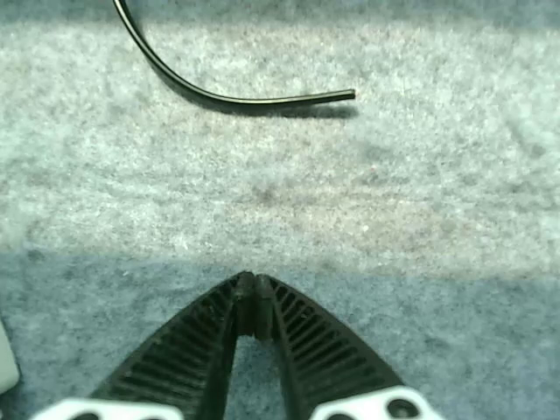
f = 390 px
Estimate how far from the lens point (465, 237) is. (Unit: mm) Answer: 136 millimeters
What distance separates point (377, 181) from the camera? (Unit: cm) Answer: 14.1 centimeters
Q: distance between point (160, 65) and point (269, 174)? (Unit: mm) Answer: 56 millimeters
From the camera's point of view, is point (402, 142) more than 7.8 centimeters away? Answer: Yes
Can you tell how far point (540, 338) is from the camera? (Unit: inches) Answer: 5.1 inches
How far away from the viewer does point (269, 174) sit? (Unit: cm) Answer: 14.4 centimeters
